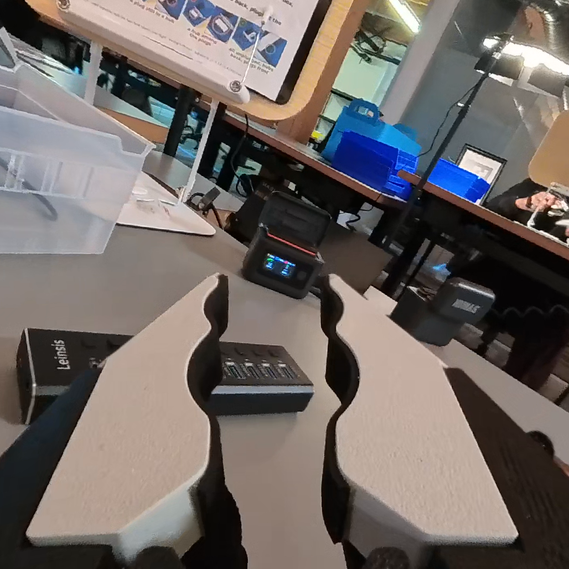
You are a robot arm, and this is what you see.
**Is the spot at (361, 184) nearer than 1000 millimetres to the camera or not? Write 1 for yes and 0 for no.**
0

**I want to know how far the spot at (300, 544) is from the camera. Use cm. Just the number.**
19.9

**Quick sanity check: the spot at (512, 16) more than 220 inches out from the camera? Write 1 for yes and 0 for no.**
0

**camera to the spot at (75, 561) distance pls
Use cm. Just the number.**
5.7

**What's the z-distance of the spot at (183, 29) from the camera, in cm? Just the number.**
49.6

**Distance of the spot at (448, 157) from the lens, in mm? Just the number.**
3757

